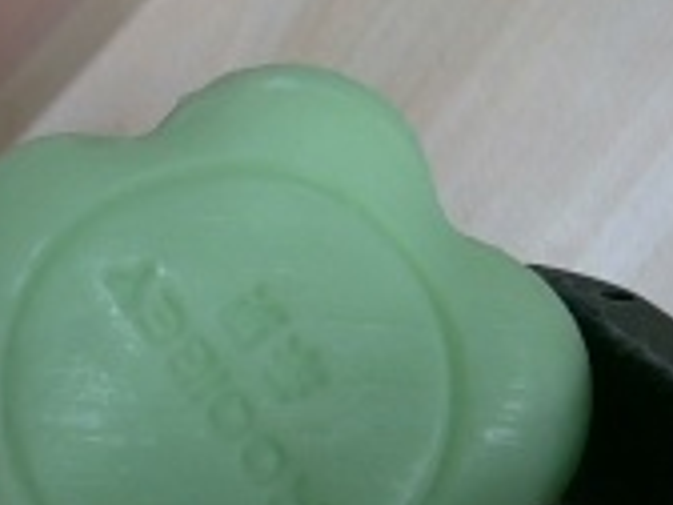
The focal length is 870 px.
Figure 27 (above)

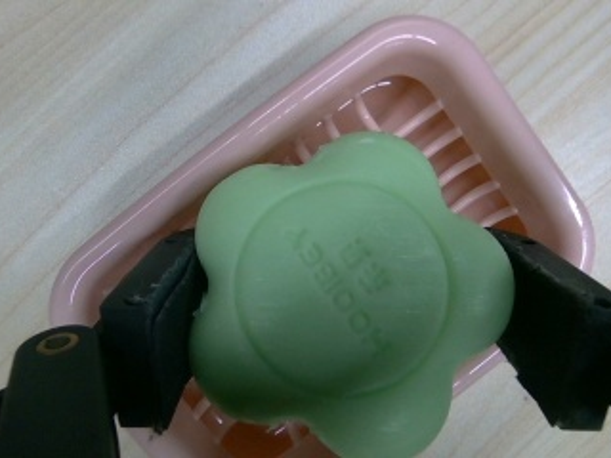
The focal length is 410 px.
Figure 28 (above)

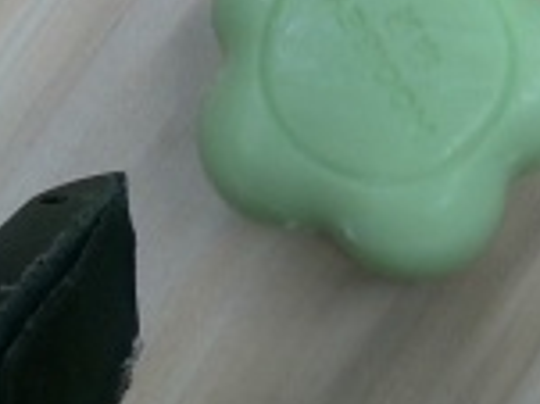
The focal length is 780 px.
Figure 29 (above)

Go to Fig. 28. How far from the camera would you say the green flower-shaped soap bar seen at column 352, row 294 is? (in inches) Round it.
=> 3
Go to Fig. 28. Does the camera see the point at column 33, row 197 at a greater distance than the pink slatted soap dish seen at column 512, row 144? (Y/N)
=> Y
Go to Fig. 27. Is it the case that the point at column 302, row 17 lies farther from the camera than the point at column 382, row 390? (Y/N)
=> Y
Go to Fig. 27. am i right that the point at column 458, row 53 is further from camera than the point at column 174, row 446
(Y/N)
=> Y
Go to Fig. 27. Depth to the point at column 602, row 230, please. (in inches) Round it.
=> 7
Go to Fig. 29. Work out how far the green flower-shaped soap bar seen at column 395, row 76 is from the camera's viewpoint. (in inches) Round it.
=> 5
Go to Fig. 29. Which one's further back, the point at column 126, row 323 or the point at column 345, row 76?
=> point at column 345, row 76
